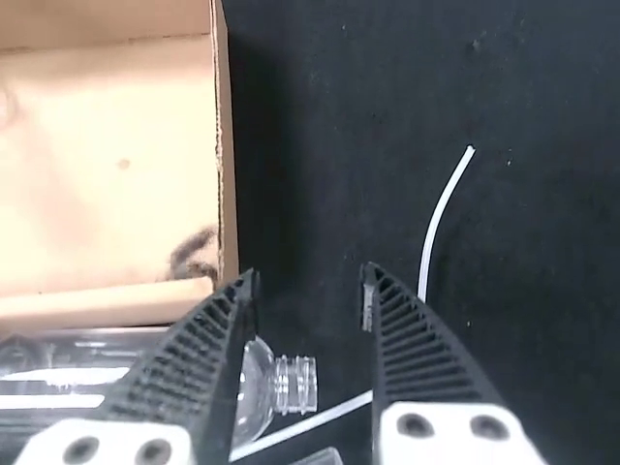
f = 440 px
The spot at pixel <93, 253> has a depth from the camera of 0.19 meters.
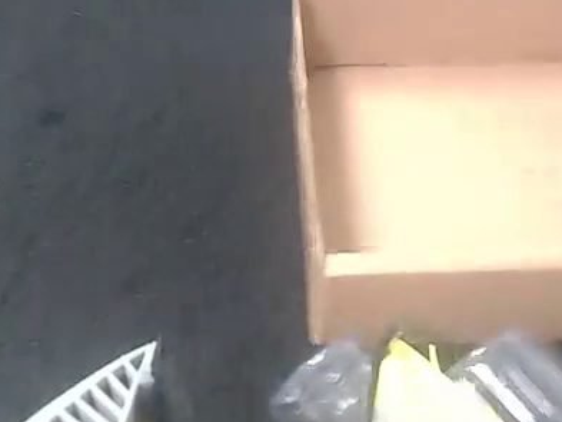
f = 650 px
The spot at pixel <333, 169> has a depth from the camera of 0.28 meters.
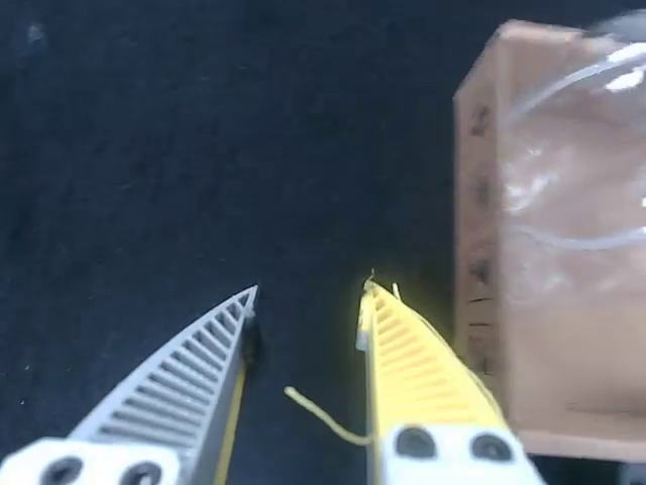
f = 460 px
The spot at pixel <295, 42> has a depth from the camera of 0.24 meters.
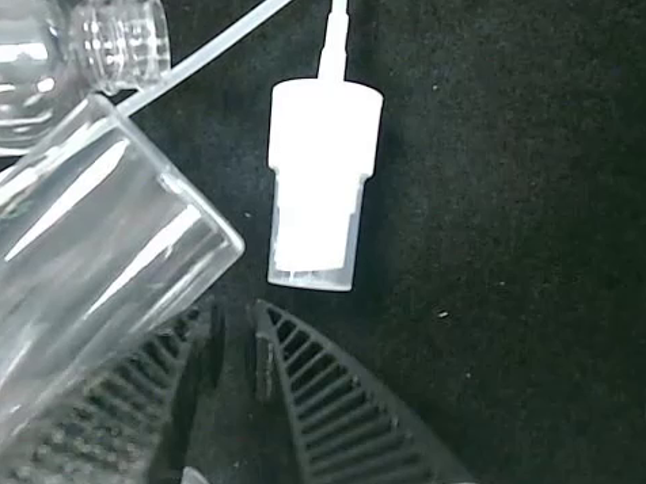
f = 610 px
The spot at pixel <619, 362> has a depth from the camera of 0.15 meters.
